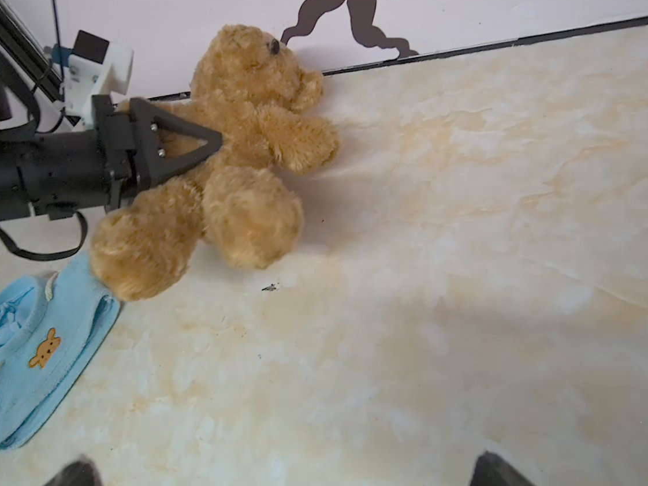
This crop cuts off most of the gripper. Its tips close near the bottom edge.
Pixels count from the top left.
I need the approach-axis distance from the fingertips to the teddy bear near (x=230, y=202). Answer in mm.
=> 203
In the left-right direction, how far is the teddy bear from the fingers? Answer in mm. Use signs: + is right.
=> -33
